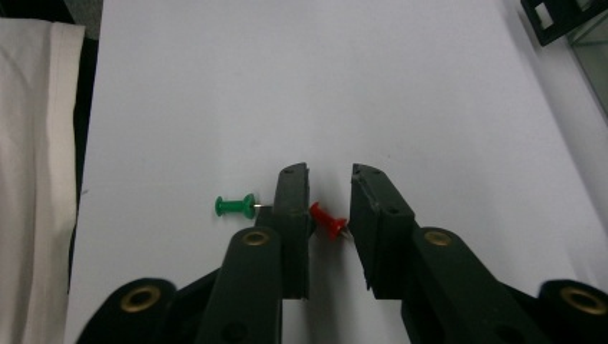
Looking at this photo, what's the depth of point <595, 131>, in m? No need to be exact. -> Point <595, 131> sits about 0.13 m away.
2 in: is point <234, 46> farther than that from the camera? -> yes
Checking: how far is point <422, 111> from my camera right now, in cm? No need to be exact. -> It's 13 cm away.
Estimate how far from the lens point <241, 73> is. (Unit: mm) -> 136 mm, roughly.
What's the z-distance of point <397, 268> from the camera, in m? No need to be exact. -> 0.07 m from the camera.
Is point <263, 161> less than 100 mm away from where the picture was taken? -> no
